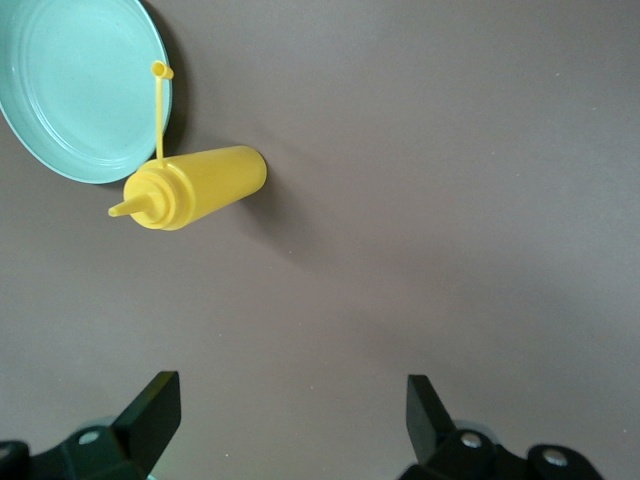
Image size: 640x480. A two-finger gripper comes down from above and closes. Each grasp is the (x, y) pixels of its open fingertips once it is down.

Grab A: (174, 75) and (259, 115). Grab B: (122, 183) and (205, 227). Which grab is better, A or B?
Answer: B

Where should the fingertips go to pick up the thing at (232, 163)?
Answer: [[148, 244], [186, 125]]

